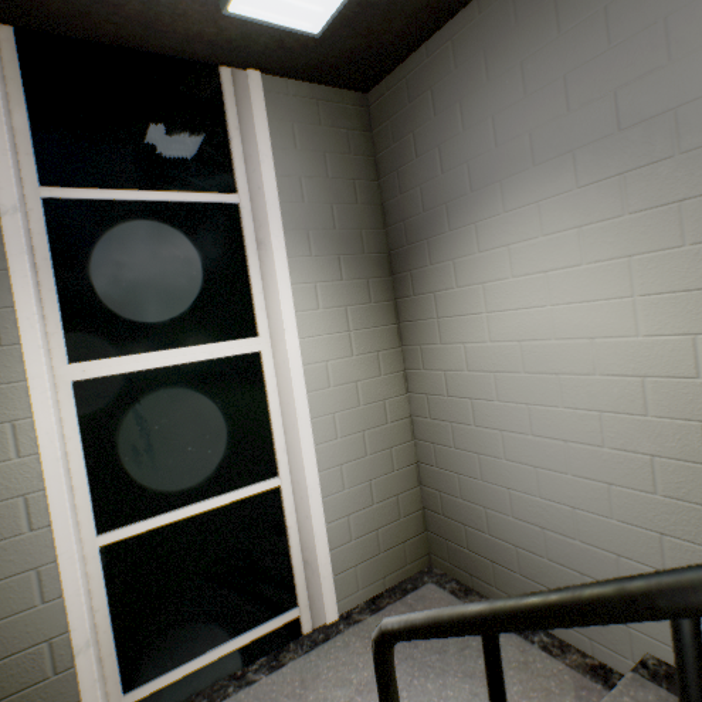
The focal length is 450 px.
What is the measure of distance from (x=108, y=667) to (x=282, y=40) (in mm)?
3373

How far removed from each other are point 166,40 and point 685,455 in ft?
10.00

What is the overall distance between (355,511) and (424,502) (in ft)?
1.86

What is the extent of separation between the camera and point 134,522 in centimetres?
249

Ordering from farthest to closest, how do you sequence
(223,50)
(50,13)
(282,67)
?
(282,67)
(223,50)
(50,13)

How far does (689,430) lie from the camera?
1726 mm

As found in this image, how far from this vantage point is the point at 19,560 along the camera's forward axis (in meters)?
2.08

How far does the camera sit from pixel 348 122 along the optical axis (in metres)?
2.99

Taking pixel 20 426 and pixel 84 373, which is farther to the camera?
pixel 84 373

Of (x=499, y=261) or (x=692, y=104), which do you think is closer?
(x=692, y=104)

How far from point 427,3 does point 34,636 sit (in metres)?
3.51

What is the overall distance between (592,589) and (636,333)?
159 centimetres

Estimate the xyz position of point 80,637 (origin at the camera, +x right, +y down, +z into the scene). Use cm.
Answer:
(-124, 131, 218)

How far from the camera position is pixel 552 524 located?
2.35 meters

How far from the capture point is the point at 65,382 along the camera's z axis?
231cm

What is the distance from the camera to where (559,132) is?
1967mm

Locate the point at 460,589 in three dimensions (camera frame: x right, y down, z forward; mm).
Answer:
(714, 1537, 2969)

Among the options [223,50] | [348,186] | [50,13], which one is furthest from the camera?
[348,186]

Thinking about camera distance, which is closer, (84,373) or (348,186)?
(84,373)

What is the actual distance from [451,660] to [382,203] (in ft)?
9.02

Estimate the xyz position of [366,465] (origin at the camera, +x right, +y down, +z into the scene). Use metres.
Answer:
(0.11, 0.75, 3.03)

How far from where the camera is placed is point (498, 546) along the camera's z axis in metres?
2.70

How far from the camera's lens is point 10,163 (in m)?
2.05
